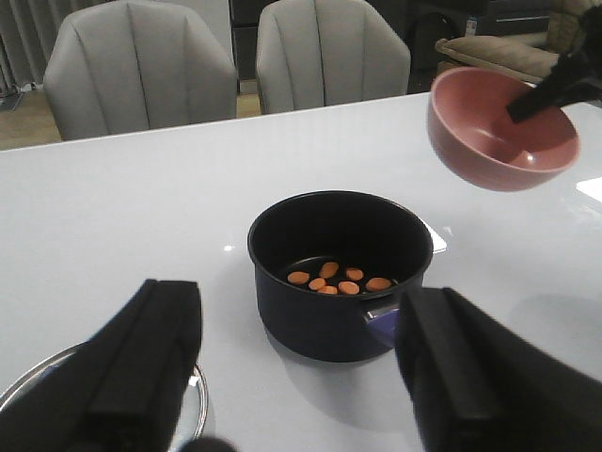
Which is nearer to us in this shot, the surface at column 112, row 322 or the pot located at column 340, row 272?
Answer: The surface at column 112, row 322
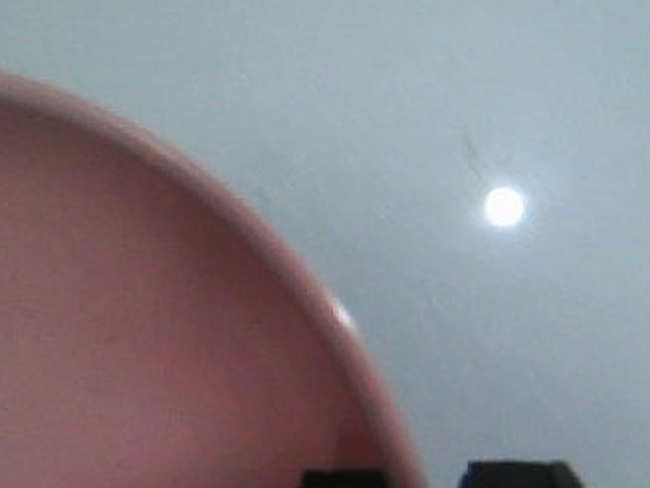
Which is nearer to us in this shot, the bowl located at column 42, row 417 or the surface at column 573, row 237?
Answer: The bowl located at column 42, row 417
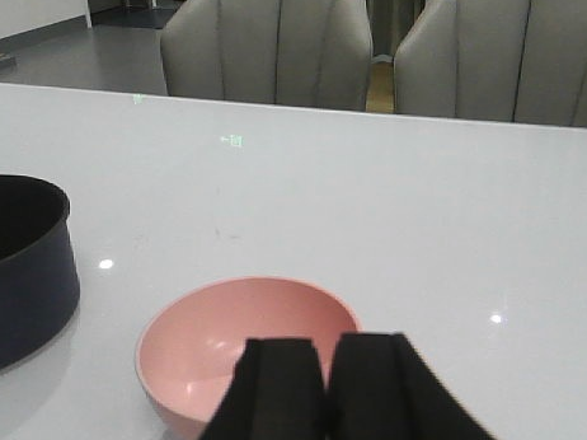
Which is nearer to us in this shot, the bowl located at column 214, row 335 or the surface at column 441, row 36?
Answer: The bowl located at column 214, row 335
